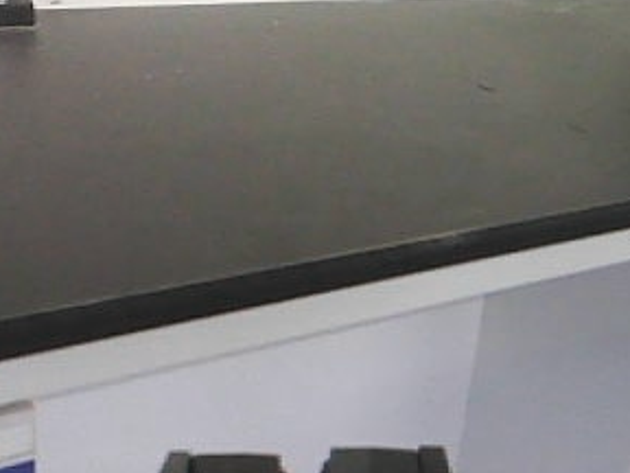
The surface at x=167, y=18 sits 1237 millimetres from the camera.
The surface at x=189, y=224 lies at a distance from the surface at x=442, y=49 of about 637 millimetres.
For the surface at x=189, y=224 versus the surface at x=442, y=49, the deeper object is the surface at x=442, y=49.
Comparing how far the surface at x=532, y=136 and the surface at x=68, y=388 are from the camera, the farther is the surface at x=532, y=136.
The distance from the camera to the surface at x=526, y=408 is 1271 millimetres.
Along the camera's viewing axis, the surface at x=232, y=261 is 619 millimetres out.
